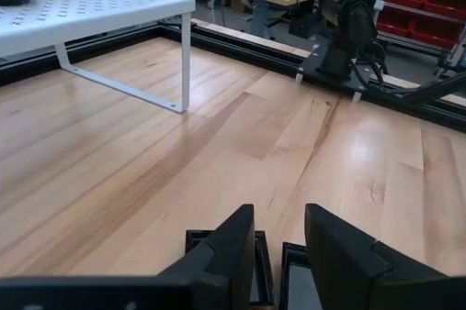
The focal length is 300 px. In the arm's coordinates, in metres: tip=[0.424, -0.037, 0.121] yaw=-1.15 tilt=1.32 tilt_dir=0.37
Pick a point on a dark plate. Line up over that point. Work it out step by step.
Dark plate: pixel (263, 287)
Spot straight below the gripper: below the image
Gap right in the image: about 0.019 m
Gap up in the image: about 0.045 m
Image right, in the arm's axes = (cos(yaw), sin(yaw)) = (cos(-1.15), sin(-1.15)) = (0.408, -0.913)
Image up, in the arm's axes = (-sin(yaw), cos(yaw)) = (0.913, 0.408)
Move = gap right * image right + gap up * image up = 0.019 * (0.408, -0.913) + 0.045 * (0.913, 0.408) = (0.049, 0.001) m
Target = tip + move = (0.424, -0.037) + (0.049, 0.001) = (0.473, -0.036) m
Length of the move = sqrt(0.049^2 + 0.001^2) = 0.049 m
Lined up already (within 0.02 m)? 0.049 >= 0.02, so no
